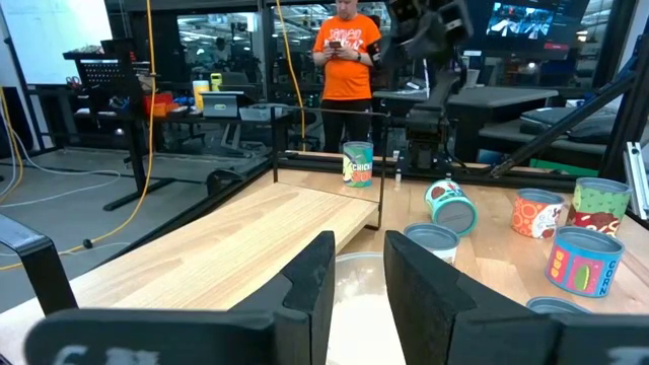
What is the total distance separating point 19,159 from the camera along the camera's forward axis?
339.2 centimetres

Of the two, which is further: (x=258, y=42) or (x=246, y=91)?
(x=258, y=42)

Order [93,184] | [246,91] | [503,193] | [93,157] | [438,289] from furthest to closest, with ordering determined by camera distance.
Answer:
[93,157]
[93,184]
[246,91]
[503,193]
[438,289]

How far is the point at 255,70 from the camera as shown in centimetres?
355.7

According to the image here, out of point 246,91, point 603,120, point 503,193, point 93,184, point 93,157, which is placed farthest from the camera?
point 93,157

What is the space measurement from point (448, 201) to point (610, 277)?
197 millimetres

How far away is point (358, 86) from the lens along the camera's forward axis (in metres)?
2.262

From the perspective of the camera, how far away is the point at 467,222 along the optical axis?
0.484 metres

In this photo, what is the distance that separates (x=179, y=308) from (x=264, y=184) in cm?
44.0

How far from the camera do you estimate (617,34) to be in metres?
3.189

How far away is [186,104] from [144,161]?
1112 millimetres

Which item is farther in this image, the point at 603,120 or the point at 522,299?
the point at 603,120

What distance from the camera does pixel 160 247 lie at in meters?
0.378

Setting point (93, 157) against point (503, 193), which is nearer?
point (503, 193)

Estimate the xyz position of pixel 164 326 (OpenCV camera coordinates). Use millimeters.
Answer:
(-18, 15, 35)

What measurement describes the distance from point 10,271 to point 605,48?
5171 millimetres

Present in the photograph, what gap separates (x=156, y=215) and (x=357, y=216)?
2.434m

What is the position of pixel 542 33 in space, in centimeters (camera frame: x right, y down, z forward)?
(67.9, -48.2, 102.9)

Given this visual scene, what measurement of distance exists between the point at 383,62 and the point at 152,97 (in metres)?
2.043

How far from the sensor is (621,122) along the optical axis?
0.603 m

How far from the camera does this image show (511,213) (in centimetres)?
57.3

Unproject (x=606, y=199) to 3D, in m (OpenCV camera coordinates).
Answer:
(0.386, 0.018, 0.448)

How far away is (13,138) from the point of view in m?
3.427
